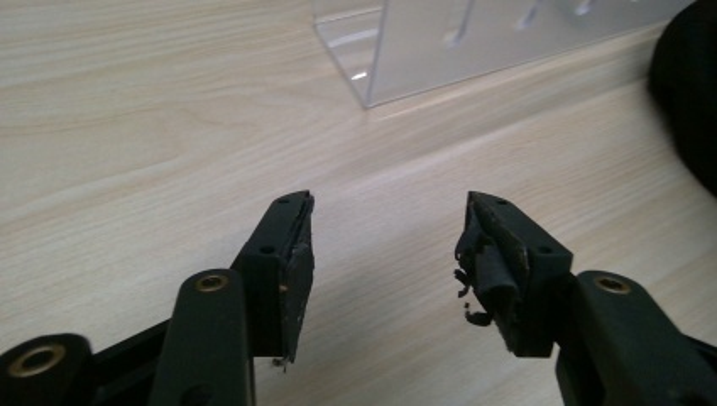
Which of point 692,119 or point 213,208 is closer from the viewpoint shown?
point 213,208

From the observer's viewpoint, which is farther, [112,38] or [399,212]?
[112,38]

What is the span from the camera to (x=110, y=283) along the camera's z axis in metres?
0.13

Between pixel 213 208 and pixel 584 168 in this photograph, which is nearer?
pixel 213 208

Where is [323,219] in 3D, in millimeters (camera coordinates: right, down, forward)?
(-14, 7, 152)

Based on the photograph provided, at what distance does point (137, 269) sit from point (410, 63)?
0.468 ft

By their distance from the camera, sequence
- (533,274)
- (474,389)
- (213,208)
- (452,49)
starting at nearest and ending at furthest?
1. (533,274)
2. (474,389)
3. (213,208)
4. (452,49)

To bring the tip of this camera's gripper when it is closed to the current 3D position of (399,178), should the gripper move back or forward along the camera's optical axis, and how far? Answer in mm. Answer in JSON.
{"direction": "forward", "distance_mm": 53}

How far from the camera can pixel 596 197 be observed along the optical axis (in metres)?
0.17

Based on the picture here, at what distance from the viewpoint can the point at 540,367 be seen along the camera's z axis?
13.4cm

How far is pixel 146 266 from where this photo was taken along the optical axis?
5.30 inches

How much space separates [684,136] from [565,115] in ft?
0.21

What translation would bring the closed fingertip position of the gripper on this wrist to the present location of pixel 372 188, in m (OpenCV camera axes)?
(-0.003, -0.014, 0.049)

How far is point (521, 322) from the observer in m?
0.08

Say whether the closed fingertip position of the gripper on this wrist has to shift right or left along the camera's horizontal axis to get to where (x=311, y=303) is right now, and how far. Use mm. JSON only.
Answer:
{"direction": "left", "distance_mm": 27}

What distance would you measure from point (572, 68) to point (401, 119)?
12.0cm

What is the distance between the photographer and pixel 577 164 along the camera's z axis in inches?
7.24

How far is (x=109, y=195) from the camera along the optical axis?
14.7 centimetres

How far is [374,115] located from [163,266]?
0.378 ft

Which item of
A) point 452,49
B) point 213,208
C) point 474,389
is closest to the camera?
point 474,389

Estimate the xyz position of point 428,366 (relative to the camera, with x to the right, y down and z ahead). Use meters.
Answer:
(0.025, 0.058, 0.130)

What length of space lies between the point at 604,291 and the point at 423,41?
131mm

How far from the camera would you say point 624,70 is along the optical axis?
22.5 centimetres

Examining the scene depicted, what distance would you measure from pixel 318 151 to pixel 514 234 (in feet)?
0.35

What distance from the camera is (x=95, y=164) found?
0.500 feet

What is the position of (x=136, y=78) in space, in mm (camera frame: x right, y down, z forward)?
(-108, -61, 177)

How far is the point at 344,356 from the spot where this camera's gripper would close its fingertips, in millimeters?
50
